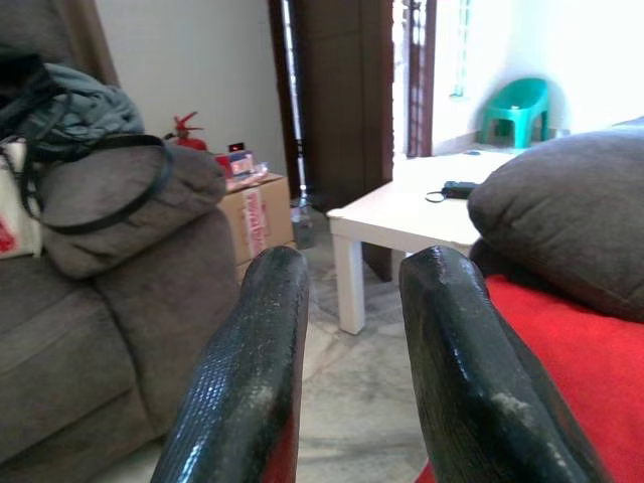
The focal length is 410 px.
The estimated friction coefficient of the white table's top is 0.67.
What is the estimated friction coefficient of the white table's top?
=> It is 0.67.
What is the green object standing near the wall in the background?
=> It is a small plastic chair.
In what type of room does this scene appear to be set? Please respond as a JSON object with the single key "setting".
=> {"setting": "living room"}
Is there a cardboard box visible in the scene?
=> Yes, a cardboard box is visible in the scene.
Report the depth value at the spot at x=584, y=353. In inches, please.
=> ~14.5 in
